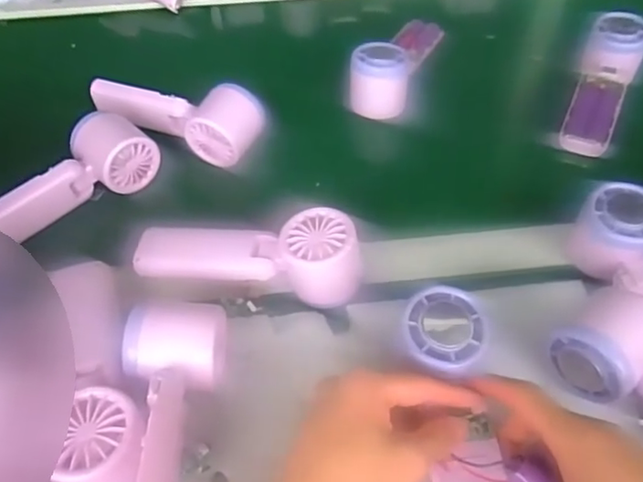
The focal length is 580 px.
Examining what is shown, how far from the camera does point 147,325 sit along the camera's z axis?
0.351 meters

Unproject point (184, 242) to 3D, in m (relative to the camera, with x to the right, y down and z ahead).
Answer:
(-0.104, 0.001, 0.443)

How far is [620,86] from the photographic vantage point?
21.10 inches

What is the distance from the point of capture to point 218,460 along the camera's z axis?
36.1cm

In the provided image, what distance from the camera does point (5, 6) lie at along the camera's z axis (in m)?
0.735

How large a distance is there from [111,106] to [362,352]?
33.9cm

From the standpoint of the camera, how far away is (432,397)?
321 millimetres

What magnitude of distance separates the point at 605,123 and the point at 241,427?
41.7 centimetres

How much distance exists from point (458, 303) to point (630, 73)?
35.5 cm

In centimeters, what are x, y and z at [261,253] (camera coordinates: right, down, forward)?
(-4.4, 0.9, 43.1)

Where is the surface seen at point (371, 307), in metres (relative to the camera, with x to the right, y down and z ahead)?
(0.036, 0.048, 0.416)

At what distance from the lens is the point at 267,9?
796mm

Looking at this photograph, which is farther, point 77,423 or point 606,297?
point 606,297

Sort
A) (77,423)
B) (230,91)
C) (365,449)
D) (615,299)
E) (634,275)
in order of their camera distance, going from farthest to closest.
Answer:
(230,91), (634,275), (615,299), (77,423), (365,449)

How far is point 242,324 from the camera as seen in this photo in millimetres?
413

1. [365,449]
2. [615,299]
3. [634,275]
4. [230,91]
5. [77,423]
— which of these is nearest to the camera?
[365,449]

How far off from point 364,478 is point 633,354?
186 mm

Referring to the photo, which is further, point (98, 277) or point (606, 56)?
point (606, 56)

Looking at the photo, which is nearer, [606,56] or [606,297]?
[606,297]

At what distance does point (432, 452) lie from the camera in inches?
11.68

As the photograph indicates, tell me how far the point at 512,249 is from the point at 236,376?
249 millimetres

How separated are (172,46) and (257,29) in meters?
0.116

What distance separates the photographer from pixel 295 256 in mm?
398
